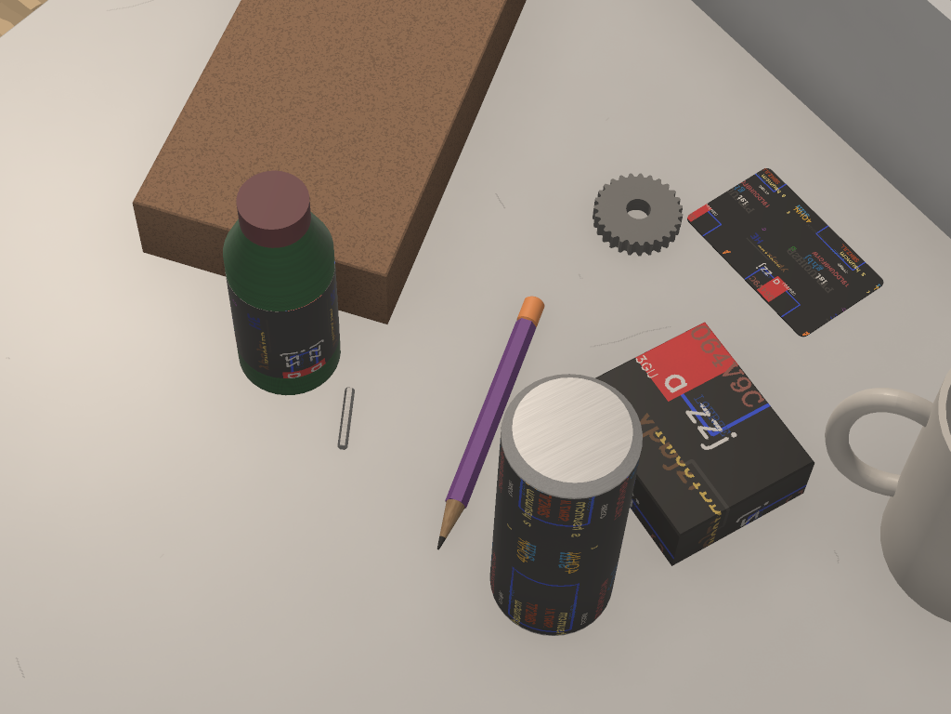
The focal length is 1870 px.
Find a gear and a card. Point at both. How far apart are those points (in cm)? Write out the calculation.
Gear: pixel (633, 229), depth ≈ 89.9 cm
Card: pixel (785, 252), depth ≈ 90.4 cm
Offset in the image plane ≈ 7.4 cm
Depth offset = 90.4 - 89.9 = 0.5 cm
Distance = sqrt(offset in the image plane^2 + depth offset^2) = sqrt(7.4^2 + 0.5^2) = 7.4 cm
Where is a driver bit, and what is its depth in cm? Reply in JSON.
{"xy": [345, 418], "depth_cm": 84.6}
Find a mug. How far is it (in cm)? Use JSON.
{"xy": [909, 493], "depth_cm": 77.7}
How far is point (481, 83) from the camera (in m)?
0.931
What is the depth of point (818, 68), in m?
0.928
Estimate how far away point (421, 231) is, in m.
0.891
